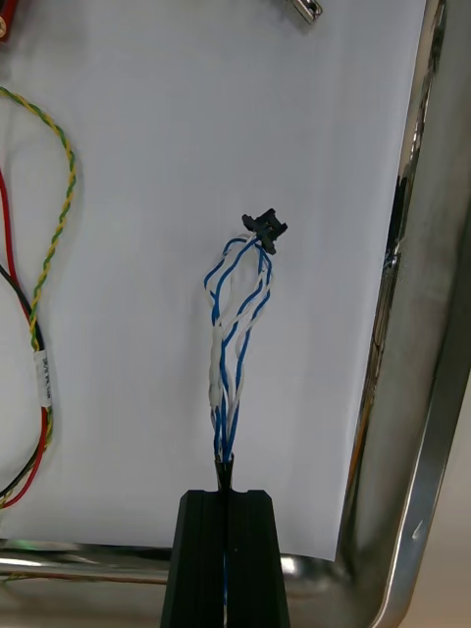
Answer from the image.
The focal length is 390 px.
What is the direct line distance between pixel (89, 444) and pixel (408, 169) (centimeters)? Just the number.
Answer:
16.4
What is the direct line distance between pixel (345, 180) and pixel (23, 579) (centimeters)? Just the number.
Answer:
21.8
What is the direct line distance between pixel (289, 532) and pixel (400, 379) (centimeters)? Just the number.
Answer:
9.2
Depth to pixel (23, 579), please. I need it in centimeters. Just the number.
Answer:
17.3
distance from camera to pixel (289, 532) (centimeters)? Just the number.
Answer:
17.8
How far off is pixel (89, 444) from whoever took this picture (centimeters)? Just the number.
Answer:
16.5
